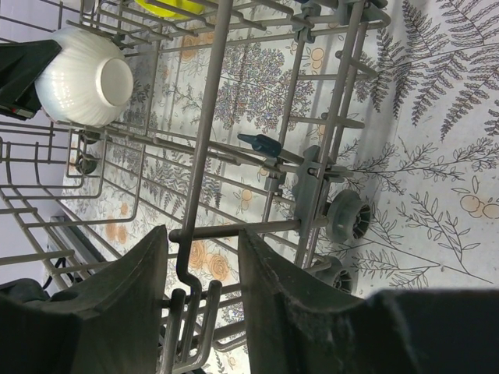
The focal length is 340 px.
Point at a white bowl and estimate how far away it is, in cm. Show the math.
Location: (83, 85)
Edges: (71, 120), (101, 36)
Size in the image = sqrt((101 - 71)^2 + (120 - 36)^2) = 89 px
Real size ≈ 9.7 cm
Depth = focal length * real size / size in the image = 340 * 9.7 / 89 = 37.1 cm
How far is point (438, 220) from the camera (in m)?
0.198
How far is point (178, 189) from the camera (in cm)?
39.8
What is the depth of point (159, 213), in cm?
42.9
